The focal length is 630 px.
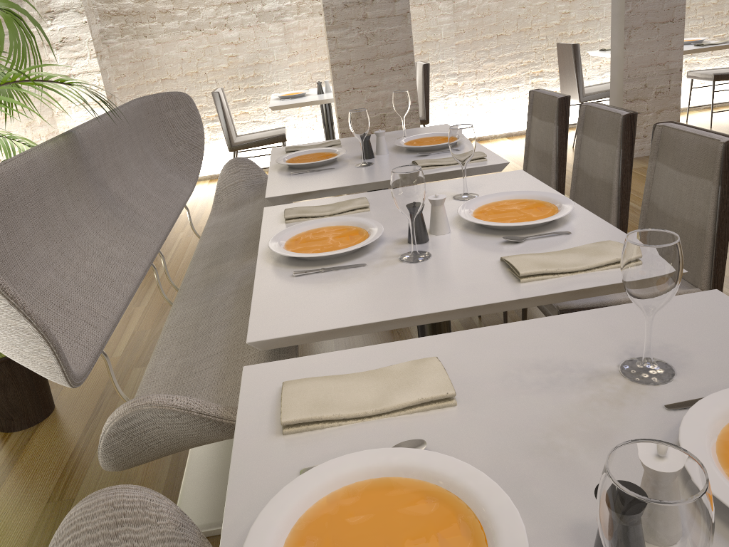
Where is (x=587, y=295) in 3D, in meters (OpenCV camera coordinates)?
(0.48, 0.10, 1.35)

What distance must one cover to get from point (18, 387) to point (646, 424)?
230cm

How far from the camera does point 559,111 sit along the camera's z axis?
2.82 metres

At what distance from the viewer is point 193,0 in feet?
18.9

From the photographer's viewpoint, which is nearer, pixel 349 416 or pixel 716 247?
pixel 349 416

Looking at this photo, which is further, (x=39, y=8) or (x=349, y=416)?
(x=39, y=8)

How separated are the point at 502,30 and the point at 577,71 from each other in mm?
1005

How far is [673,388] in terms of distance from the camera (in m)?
0.96

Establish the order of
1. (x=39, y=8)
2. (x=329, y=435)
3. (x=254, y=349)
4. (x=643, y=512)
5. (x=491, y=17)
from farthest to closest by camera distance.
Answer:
(x=491, y=17), (x=39, y=8), (x=254, y=349), (x=329, y=435), (x=643, y=512)

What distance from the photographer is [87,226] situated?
2111mm

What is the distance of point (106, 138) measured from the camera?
252 cm

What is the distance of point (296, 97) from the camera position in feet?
17.7

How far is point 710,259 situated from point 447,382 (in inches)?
48.5

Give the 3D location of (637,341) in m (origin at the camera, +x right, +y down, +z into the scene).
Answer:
(0.47, 0.16, 1.10)

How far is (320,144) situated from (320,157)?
12.1 inches

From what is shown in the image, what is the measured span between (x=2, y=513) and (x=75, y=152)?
3.92ft

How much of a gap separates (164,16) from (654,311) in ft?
18.9

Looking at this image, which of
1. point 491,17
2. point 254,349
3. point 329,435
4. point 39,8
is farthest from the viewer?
point 491,17

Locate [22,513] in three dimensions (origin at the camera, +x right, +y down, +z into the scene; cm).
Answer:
(-109, 85, 201)

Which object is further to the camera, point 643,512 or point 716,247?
point 716,247

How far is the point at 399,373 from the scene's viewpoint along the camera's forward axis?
1.06 meters

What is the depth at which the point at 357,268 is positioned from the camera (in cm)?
157

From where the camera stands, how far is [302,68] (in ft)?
19.9
